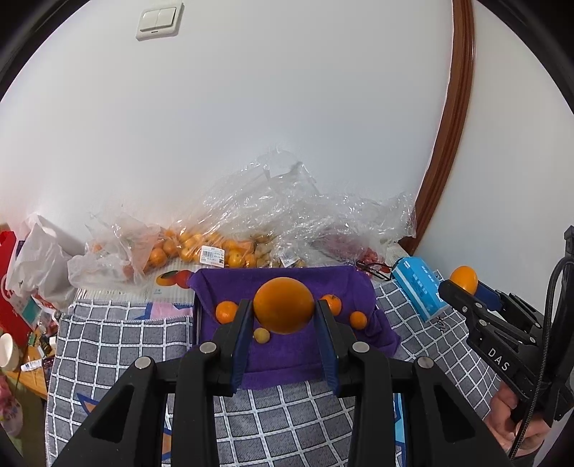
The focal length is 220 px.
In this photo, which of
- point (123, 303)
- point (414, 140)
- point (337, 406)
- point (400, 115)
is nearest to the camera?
point (337, 406)

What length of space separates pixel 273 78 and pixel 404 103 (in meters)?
0.348

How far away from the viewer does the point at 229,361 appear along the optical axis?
0.069 m

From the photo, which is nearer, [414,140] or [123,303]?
[123,303]

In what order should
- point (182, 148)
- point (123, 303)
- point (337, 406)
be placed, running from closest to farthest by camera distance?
point (337, 406) → point (123, 303) → point (182, 148)

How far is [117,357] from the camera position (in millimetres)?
243

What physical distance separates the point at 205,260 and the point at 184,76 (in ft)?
1.241

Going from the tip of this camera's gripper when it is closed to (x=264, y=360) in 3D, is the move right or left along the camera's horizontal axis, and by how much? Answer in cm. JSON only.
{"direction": "left", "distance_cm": 2.8}

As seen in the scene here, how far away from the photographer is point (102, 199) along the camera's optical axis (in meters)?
0.377

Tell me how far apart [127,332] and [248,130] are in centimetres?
44.0

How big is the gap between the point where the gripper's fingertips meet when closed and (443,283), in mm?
144

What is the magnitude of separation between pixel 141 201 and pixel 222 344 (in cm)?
47.4

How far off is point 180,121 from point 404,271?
22.85 inches

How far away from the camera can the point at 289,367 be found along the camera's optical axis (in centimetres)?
27.2

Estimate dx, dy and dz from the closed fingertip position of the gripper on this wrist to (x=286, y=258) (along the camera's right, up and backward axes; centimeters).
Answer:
(0.7, 1.6, -32.7)

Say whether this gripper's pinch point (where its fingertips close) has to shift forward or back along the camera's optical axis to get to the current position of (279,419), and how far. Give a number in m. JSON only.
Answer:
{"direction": "forward", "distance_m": 0.103}

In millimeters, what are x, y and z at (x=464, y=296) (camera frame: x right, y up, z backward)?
(147, -38, -131)

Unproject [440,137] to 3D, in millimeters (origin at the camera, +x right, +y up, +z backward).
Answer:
(486, 346, -487)

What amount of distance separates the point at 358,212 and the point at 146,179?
430mm

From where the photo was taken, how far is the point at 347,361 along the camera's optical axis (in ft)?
0.227

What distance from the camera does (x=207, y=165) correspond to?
16.54 inches

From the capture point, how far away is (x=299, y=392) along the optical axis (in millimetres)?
272

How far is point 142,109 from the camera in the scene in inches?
11.88

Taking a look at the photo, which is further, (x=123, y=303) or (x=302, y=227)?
(x=302, y=227)

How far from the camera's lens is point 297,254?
1.469 feet

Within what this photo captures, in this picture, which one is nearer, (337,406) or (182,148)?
(337,406)

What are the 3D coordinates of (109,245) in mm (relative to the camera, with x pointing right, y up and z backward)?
(-266, 6, -262)
